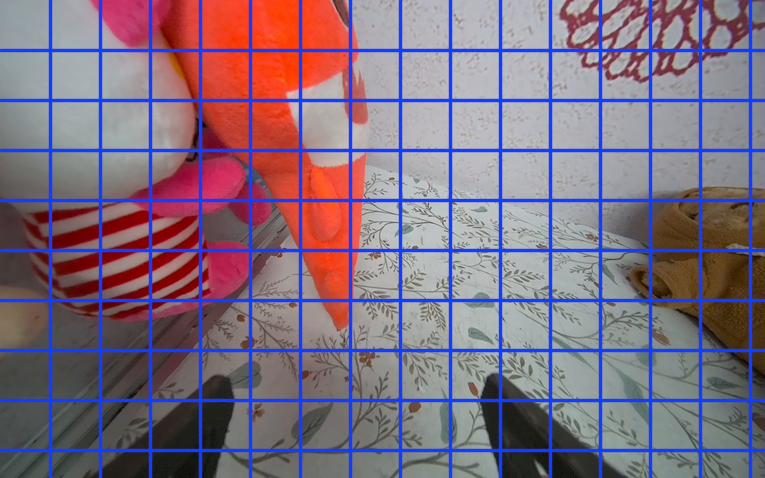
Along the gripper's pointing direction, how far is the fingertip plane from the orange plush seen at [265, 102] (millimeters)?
59
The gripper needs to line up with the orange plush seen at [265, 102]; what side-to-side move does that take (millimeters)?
40 left
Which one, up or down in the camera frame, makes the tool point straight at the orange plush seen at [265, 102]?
up
